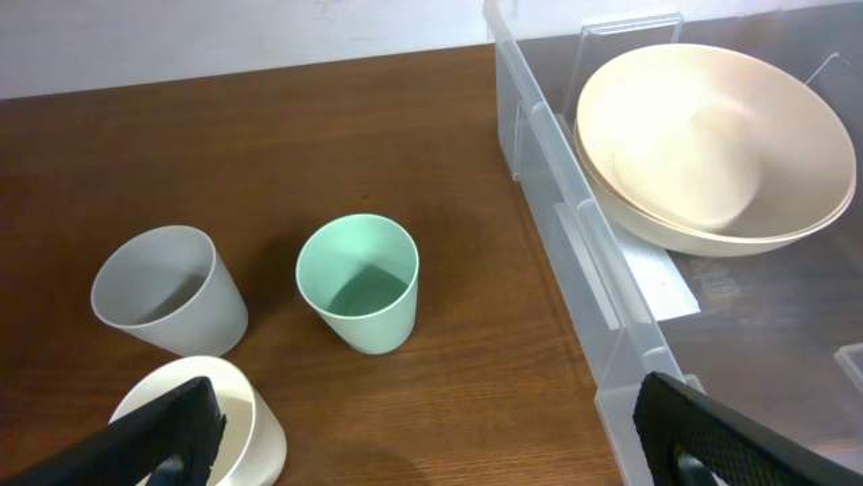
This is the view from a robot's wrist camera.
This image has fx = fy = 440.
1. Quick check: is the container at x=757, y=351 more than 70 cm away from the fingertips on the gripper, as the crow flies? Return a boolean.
false
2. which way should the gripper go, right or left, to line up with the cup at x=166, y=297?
left
